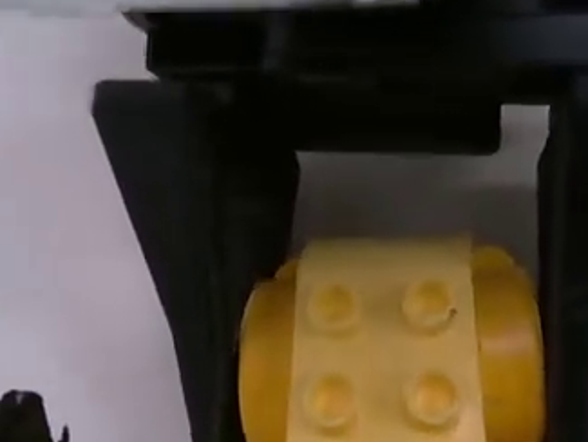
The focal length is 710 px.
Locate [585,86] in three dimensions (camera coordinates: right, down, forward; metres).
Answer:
(0.046, -0.021, 0.106)

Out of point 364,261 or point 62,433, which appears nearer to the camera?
point 364,261

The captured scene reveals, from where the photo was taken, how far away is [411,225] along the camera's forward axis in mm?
181

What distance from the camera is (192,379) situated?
0.463 feet

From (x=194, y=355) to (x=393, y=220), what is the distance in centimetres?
6.7

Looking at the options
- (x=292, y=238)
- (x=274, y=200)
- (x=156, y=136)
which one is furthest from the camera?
(x=292, y=238)

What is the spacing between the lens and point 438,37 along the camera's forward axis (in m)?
0.111

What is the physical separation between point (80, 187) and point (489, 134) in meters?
0.114

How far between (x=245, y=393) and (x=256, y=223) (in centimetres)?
3.5

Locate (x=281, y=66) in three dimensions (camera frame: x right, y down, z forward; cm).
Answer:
(-0.2, -2.6, 11.8)

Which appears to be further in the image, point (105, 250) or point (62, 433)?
point (105, 250)

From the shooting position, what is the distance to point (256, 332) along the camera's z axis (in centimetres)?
13.7

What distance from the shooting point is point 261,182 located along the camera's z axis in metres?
0.153

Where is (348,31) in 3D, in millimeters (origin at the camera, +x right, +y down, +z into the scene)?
(9, -31, 115)

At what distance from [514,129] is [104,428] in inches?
5.05

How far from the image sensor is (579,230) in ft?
0.370

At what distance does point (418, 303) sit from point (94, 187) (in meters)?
0.113

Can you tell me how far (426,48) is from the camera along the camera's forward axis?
0.365ft

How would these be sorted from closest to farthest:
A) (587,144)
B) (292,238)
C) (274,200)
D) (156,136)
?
1. (587,144)
2. (156,136)
3. (274,200)
4. (292,238)

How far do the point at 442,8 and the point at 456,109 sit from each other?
46mm

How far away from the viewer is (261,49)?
12.4cm

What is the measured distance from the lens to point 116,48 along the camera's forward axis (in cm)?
23.7

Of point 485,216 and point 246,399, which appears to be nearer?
point 246,399
